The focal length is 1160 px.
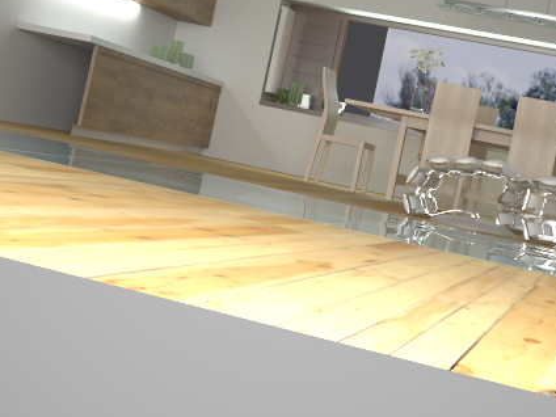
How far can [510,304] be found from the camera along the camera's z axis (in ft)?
8.63

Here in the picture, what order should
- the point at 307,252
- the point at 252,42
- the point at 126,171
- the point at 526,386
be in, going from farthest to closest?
the point at 252,42, the point at 126,171, the point at 307,252, the point at 526,386

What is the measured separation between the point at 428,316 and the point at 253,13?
10.3m

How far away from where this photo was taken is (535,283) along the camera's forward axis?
3463 millimetres

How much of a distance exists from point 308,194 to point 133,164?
1.38 meters

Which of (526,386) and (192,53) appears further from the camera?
(192,53)

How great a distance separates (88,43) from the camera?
9.32 meters

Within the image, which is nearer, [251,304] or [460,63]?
[251,304]

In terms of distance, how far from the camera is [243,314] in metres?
1.65

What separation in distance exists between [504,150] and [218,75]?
11.1 feet

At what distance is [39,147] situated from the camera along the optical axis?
18.7ft

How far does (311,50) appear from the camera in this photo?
40.3 ft

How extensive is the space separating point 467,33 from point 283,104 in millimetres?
2034

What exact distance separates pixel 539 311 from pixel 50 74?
7818 mm

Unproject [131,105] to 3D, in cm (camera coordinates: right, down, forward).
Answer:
(-127, -89, 1008)

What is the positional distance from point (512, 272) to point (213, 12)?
8809 millimetres

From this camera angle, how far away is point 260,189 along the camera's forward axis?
6.24 metres

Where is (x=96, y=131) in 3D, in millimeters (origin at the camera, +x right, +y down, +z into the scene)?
(-1512, -640, 9682)

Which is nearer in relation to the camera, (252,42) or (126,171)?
(126,171)

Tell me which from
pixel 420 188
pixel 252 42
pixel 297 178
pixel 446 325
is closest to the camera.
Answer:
pixel 446 325

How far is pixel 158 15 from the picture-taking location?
11765 millimetres

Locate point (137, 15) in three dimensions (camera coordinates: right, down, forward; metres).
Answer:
(-1.38, -1.89, 11.28)

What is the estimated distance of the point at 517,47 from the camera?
1172 cm
